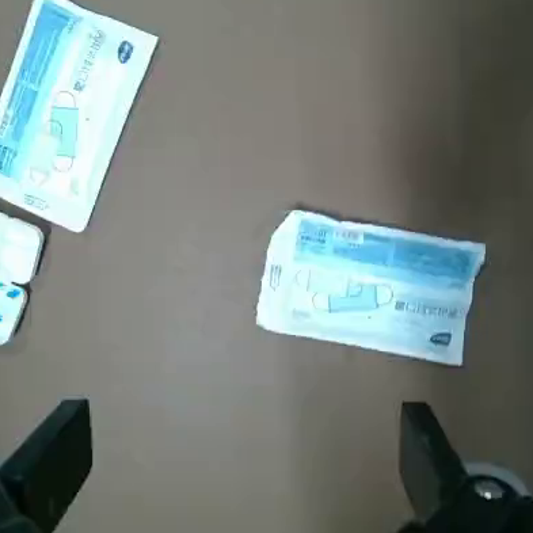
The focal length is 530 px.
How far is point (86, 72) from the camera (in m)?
0.596
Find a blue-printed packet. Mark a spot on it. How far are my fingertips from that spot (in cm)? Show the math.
Where the fingertips would meet: at (248, 410), depth ≈ 15.6 cm
Blue-printed packet: at (79, 65), depth ≈ 59.6 cm
Forward = object depth − fingertip depth = 59.6 − 15.6 = 44.0 cm
Right of the fingertips ≈ -21.6 cm
Down from the fingertips ≈ -24.8 cm
Total distance = √(forward² + right² + down²) = √(44.0² + (-21.6)² + (-24.8)²) = 54.9 cm
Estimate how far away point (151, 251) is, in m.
0.625
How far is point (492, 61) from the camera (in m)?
0.578
